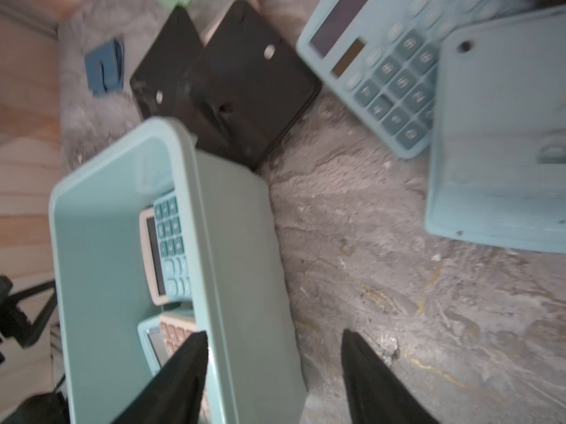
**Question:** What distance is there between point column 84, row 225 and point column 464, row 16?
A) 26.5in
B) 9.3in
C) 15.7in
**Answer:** C)

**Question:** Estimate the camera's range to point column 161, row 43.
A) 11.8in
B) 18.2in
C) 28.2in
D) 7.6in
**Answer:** A)

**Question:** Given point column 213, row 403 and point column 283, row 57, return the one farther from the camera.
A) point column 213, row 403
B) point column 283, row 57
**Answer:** B)

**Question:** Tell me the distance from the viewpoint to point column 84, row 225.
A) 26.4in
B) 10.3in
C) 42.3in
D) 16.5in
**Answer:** B)

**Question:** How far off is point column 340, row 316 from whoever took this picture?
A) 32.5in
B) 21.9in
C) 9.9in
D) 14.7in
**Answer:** C)

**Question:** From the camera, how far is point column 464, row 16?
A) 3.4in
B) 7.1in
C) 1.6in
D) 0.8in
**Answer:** B)

